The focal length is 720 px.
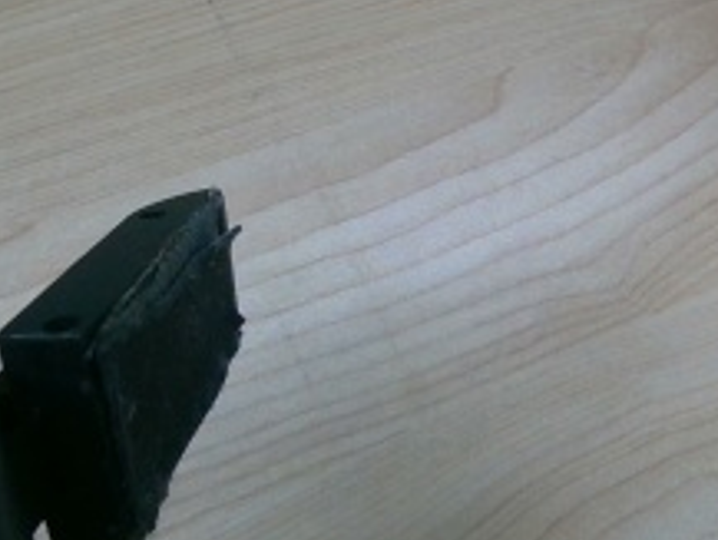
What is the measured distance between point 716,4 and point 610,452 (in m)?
0.160

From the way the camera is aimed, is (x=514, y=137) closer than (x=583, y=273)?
No

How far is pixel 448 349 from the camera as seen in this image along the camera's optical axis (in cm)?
17.1

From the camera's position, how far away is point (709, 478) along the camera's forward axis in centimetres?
15.4

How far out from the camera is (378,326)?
0.174 m

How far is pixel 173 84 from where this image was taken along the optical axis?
21.1 centimetres

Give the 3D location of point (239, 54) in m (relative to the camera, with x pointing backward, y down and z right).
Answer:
(-0.216, -0.064, -0.034)

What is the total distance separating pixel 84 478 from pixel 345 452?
3.45 inches

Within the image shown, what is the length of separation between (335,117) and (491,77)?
0.159 feet

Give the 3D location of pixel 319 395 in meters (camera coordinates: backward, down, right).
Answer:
(-0.166, 0.028, -0.008)

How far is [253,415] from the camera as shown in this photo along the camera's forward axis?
0.165m

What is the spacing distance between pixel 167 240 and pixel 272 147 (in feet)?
0.366

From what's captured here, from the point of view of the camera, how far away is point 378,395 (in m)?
0.166

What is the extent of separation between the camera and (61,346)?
0.239 feet

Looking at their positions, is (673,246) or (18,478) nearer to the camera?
(18,478)

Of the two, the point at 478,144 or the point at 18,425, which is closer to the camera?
the point at 18,425

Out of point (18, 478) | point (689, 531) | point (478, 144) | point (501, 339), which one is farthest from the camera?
point (478, 144)

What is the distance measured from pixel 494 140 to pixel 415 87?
0.029 m

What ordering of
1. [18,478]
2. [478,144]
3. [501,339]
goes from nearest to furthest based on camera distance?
[18,478] → [501,339] → [478,144]

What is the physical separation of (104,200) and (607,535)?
146mm

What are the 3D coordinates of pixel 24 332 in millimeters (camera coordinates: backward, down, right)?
(-74, 6, -32)

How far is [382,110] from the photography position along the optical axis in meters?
0.205

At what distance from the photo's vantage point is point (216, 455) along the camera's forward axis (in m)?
0.161
